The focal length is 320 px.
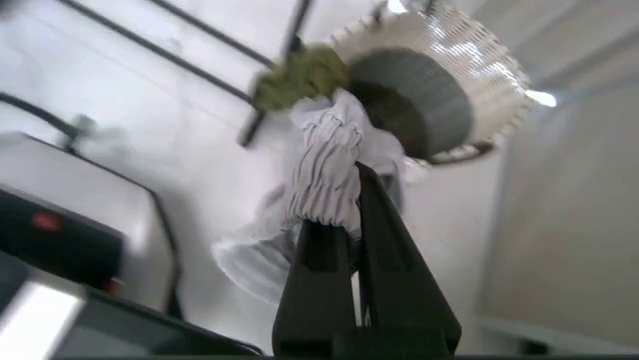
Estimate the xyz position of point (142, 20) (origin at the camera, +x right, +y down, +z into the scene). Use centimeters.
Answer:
(-51.3, -47.1, 93.3)

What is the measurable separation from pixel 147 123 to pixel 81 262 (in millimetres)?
441

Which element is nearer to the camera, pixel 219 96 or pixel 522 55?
pixel 219 96

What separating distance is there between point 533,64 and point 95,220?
4.815 feet

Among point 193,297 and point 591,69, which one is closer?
point 193,297

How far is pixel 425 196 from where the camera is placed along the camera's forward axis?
1092 mm

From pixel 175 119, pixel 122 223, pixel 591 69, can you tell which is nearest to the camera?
pixel 122 223

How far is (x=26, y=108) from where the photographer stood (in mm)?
793

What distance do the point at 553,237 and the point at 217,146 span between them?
1.029m

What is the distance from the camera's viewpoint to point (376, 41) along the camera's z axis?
0.696 meters

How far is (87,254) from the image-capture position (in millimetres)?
563

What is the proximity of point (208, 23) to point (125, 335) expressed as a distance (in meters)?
0.935

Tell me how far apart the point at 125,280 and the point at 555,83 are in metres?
1.535

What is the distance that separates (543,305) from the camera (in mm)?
877

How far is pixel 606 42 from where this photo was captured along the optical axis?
1.024 metres

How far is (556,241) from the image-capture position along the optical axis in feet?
3.057

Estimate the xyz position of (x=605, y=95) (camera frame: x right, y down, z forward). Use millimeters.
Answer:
(930, -275, 1016)

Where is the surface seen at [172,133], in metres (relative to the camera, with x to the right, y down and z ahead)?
(-0.402, -0.132, 0.891)

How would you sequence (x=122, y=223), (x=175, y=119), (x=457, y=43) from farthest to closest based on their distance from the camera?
(x=175, y=119)
(x=457, y=43)
(x=122, y=223)

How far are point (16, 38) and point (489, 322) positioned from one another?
155.3cm

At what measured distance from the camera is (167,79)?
36.14 inches

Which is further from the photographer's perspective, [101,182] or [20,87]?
[20,87]

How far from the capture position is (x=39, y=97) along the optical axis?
80.9 cm
